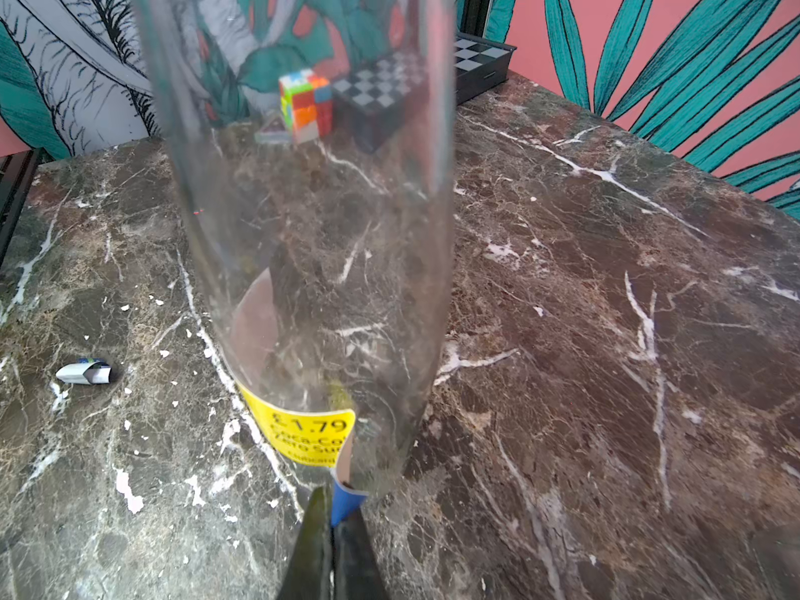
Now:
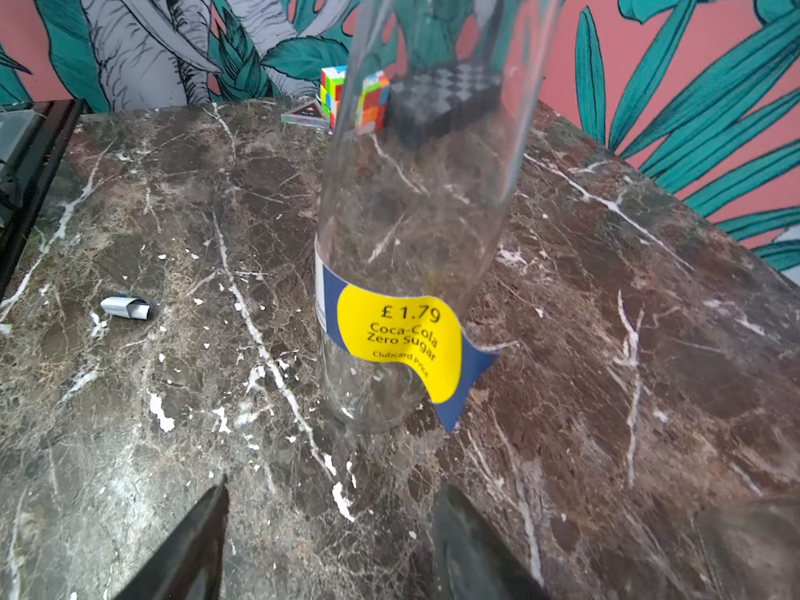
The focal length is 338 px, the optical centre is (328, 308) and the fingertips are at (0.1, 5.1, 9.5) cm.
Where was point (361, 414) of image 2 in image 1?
[349, 463]
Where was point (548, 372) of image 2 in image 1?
[555, 380]
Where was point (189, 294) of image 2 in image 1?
[154, 346]
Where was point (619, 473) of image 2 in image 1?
[652, 495]
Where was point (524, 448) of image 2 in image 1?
[537, 478]
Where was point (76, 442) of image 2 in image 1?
[37, 540]
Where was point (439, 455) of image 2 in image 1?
[441, 501]
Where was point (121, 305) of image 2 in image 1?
[78, 372]
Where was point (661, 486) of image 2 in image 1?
[704, 504]
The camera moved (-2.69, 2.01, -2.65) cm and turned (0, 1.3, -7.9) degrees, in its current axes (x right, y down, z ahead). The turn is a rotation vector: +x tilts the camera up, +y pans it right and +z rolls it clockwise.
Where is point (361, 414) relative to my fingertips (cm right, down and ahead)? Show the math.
Same point in image 1: (349, 463)
Lens distortion: small
Corrected for the turn = (349, 463) rotated by (0, -1.3, 7.9) degrees = (320, 464)
Shift in y = 464 - 414 = 50 px
Pixels from centre = 464 - 308 = 156 px
Depth = (focal length × move down - pixels from centre × move ahead) / shift = (338 × 2.01 - 156 × (-2.65)) / 50 = (679.38 - (-413.4)) / 50 = 1092.78 / 50 = 21.9 cm
Right of the camera ≈ 2.2 cm
Down from the camera ≈ 6.4 cm
From the fingertips = (right, down, depth) - fingertips = (2.2, 6.4, 21.9) - (0.1, 5.1, 9.5) = (2.1, 1.3, 12.4) cm
Between the fingers? no
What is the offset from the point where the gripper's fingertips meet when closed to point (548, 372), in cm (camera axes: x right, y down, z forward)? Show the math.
Same point in image 1: (555, 380)
Lens distortion: small
Corrected for the turn = (555, 380) rotated by (0, -1.3, 7.9) degrees = (532, 409)
Shift in y = 409 - 372 = 37 px
Pixels from centre = 409 - 308 = 101 px
Depth = (focal length × move down - pixels from centre × move ahead) / shift = (338 × 2.01 - 101 × (-2.65)) / 37 = (679.38 - (-267.65)) / 37 = 947.03 / 37 = 25.6 cm
Right of the camera ≈ 16.7 cm
Down from the camera ≈ 4.5 cm
From the fingertips = (right, down, depth) - fingertips = (16.7, 4.5, 25.6) - (0.1, 5.1, 9.5) = (16.6, -0.6, 16.1) cm
Between the fingers? no
